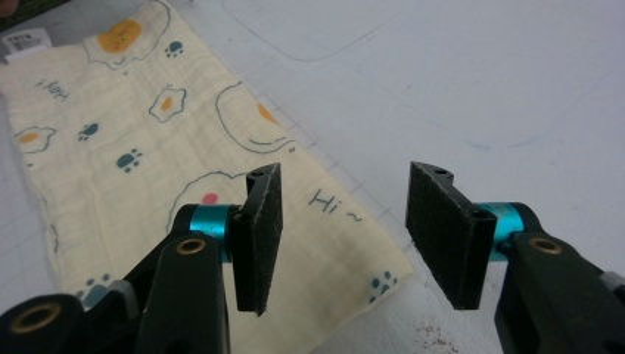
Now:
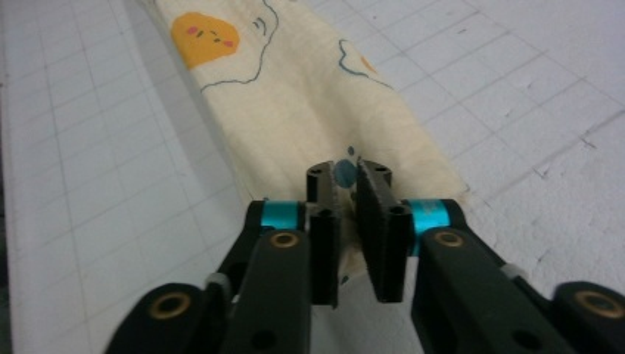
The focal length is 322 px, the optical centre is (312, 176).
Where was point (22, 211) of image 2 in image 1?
out of view
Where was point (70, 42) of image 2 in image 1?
out of view
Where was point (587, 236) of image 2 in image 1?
out of view
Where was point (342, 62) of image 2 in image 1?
hidden
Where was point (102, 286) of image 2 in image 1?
out of view
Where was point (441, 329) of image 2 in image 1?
on the gripper
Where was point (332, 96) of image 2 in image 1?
hidden
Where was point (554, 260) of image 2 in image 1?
out of view
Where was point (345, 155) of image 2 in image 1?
hidden
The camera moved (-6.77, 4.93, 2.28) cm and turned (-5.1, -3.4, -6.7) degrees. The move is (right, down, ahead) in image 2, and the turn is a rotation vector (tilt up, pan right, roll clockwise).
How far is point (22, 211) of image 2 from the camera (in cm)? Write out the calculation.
In image 1: out of view, so can't triangulate
Depth by eye ~ 14.0 cm
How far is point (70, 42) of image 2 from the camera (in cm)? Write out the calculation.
In image 1: out of view, so can't triangulate
Depth by eye ~ 19.8 cm
